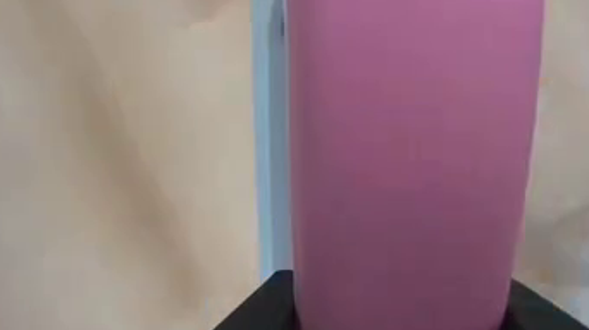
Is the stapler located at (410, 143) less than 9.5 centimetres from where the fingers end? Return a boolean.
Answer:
true
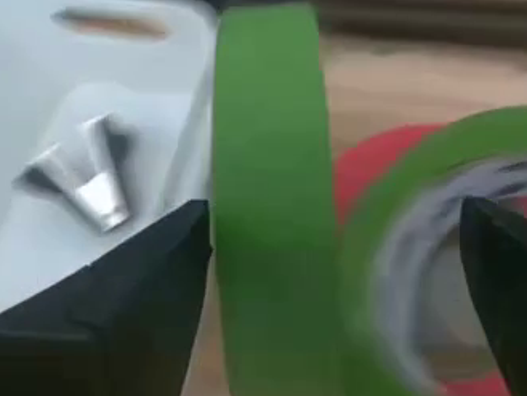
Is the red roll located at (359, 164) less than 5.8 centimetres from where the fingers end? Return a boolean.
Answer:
false
